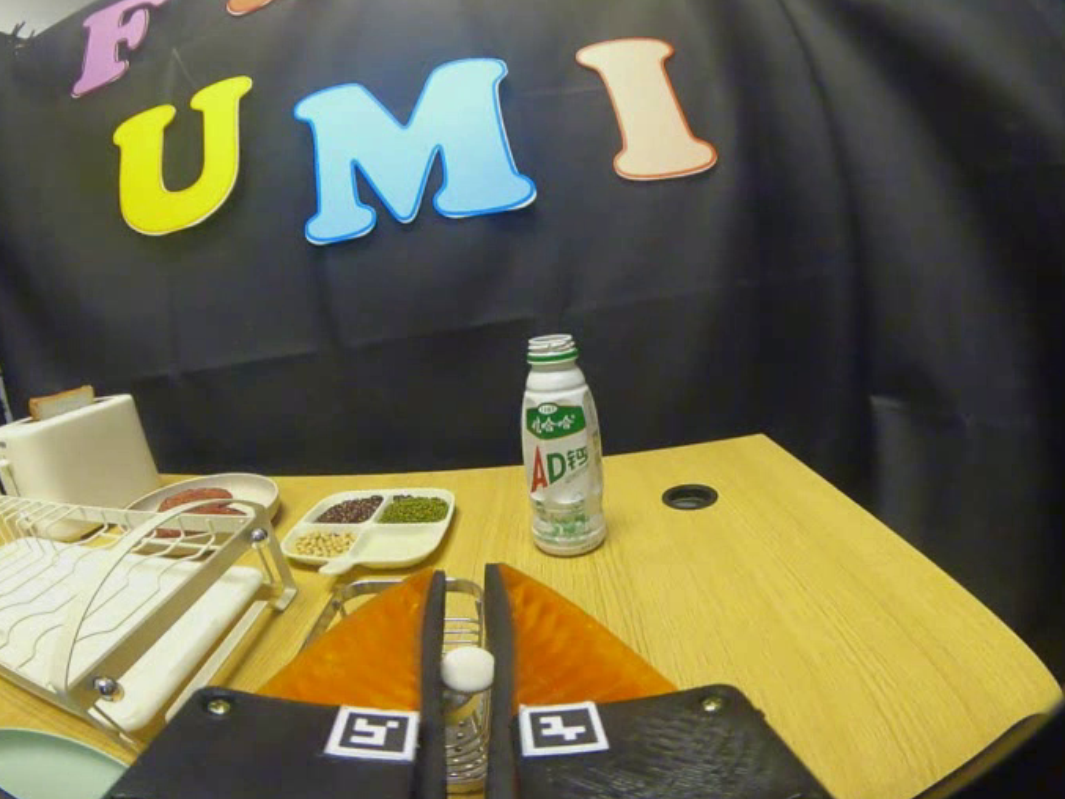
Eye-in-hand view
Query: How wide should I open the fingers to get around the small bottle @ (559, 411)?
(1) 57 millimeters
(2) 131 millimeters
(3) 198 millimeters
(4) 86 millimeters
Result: 1
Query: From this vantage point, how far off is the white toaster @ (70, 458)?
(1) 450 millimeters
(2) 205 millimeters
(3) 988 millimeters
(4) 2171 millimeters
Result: 1
